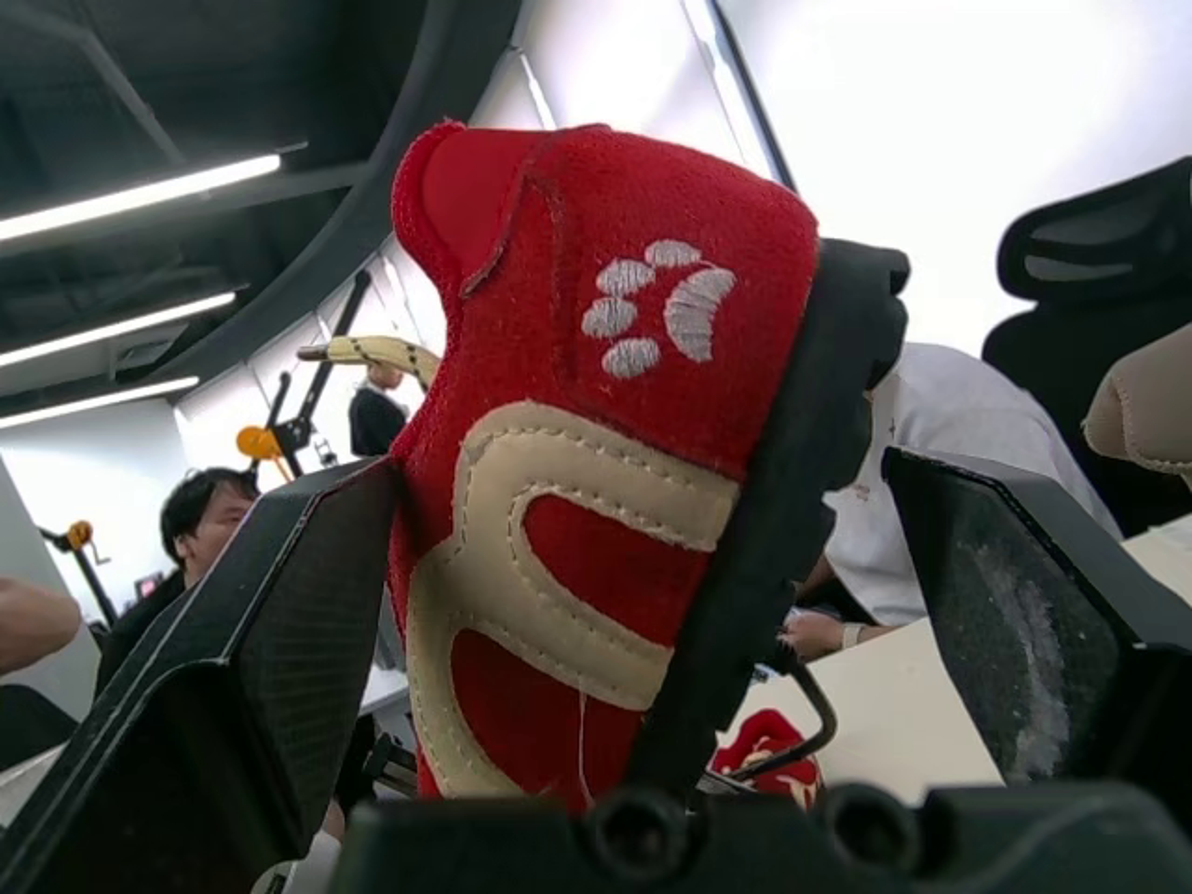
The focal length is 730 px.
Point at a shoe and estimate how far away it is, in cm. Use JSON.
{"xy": [643, 414], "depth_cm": 8.7}
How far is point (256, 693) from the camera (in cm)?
6.2
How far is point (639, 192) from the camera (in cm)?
9.0
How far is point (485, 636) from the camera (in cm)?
9.7
